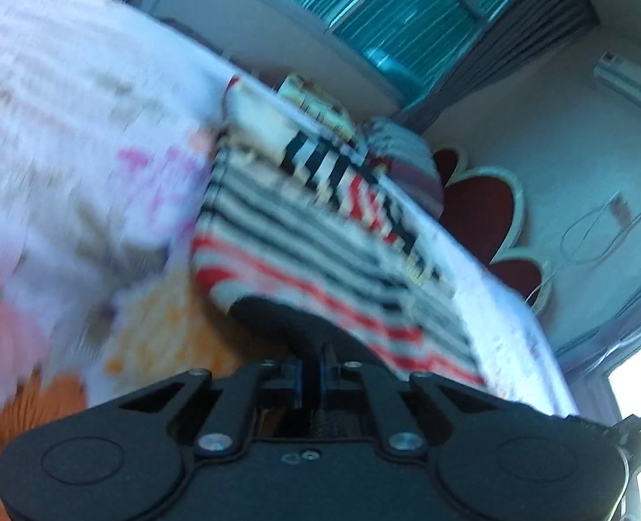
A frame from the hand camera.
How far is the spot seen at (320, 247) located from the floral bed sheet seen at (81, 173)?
22.8 cm
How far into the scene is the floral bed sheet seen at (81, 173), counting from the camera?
16.7 cm
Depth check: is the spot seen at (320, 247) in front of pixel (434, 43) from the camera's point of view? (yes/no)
yes
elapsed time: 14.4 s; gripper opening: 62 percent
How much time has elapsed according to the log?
14.4 s
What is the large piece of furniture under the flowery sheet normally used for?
It is normally used for sleeping or resting.
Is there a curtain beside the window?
Yes, a grey one.
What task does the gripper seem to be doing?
It seems to be handling or folding a striped piece of cloth on a bed.
